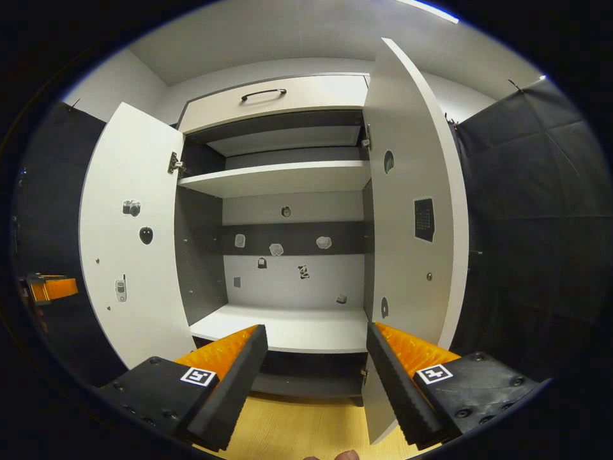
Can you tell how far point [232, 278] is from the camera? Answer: 327 mm
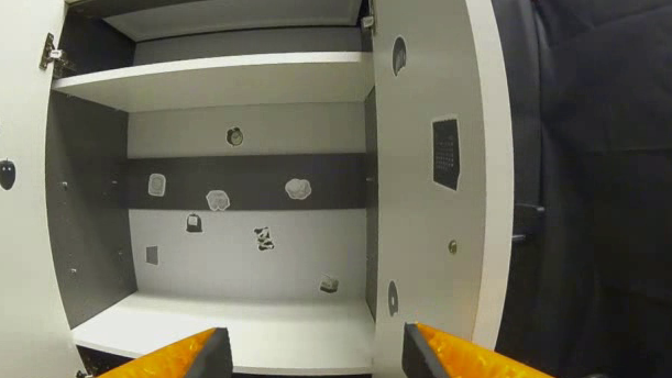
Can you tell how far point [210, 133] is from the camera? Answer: 308 mm
